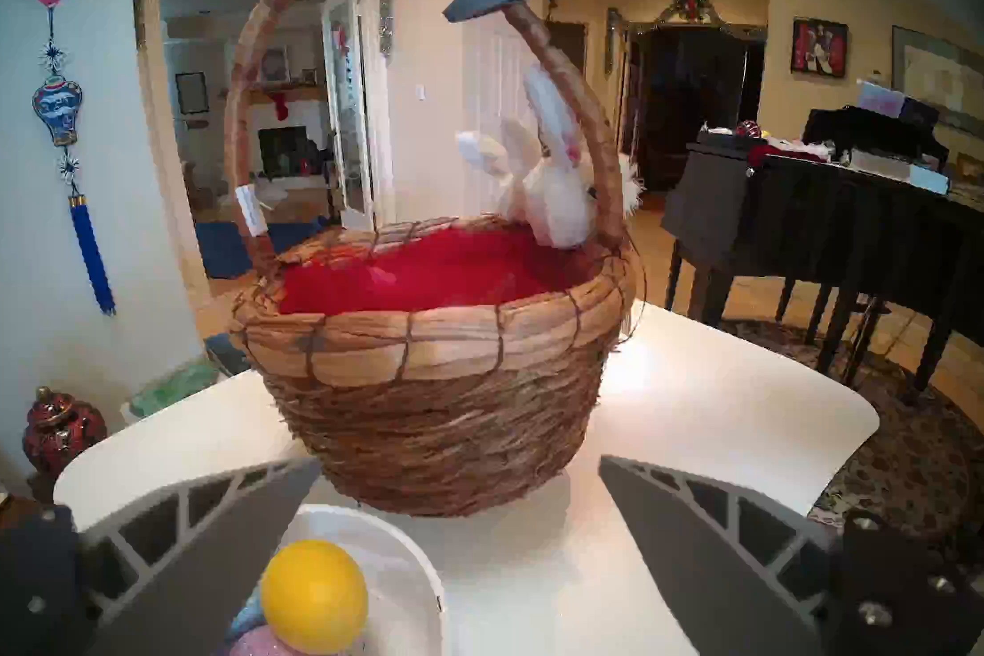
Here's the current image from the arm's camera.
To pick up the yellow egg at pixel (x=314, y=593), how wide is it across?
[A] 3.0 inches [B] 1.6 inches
[B] 1.6 inches
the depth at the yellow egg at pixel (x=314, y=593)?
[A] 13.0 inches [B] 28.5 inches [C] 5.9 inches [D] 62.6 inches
[C] 5.9 inches
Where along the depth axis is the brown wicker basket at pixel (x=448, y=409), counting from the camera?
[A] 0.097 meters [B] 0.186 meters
[B] 0.186 meters
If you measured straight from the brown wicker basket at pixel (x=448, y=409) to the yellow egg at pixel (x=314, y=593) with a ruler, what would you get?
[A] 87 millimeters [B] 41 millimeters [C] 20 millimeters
[A] 87 millimeters
